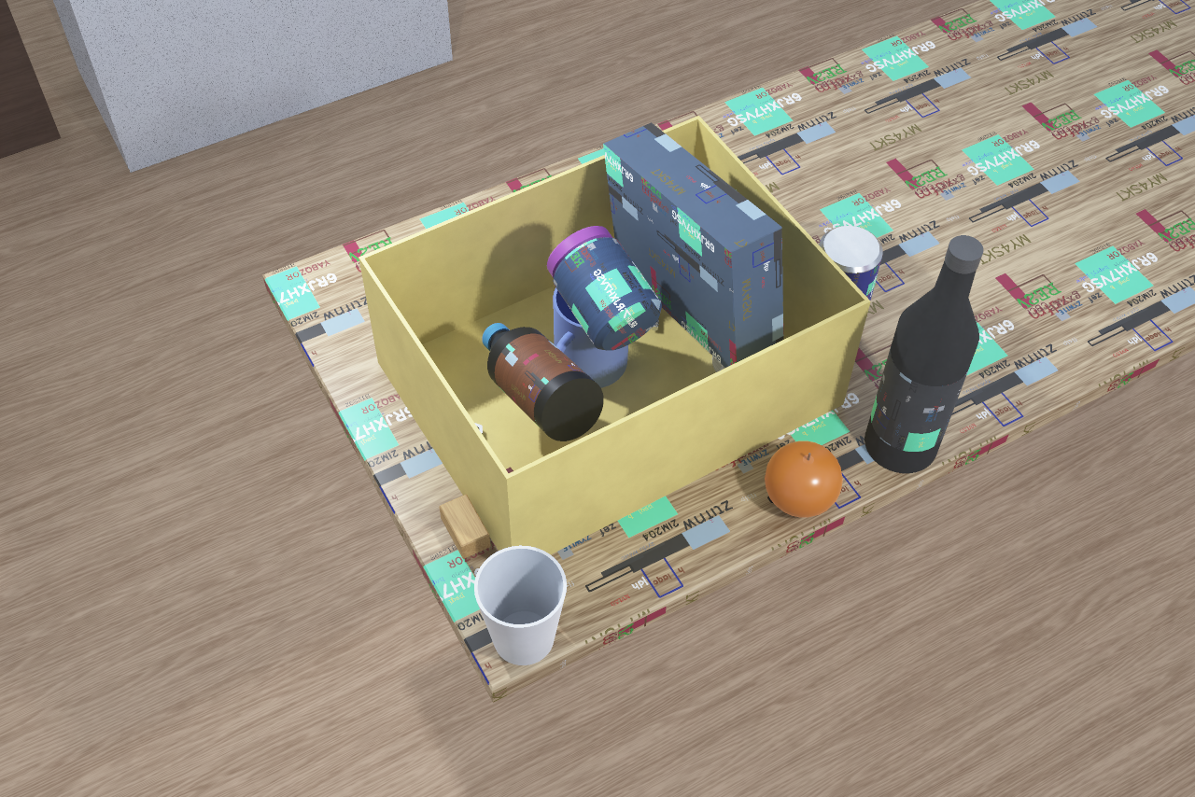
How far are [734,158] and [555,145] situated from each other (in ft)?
5.095

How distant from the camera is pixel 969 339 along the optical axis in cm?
129.3

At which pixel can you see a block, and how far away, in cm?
(465, 526), 137.3 cm

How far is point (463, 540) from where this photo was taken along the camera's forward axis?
136.4 cm

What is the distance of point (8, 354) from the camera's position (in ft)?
8.644

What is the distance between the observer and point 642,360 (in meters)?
1.524

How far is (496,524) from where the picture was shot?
1.346 metres

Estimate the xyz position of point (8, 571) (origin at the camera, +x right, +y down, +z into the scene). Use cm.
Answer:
(-98.6, 29.0, 236.5)

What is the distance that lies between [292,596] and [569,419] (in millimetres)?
1154

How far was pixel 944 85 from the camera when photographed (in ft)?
5.887

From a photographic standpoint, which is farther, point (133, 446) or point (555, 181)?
point (133, 446)

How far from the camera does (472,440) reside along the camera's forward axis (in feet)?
4.220

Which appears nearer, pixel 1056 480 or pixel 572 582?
pixel 572 582

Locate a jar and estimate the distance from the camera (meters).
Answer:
[603, 288], 1.351 meters

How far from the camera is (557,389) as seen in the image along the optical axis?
51.79 inches

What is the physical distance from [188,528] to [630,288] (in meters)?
1.336

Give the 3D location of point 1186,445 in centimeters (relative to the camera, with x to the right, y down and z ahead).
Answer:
(106.3, 8.5, 254.9)

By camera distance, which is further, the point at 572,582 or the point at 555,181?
the point at 555,181

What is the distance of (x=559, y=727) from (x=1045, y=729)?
0.765 m
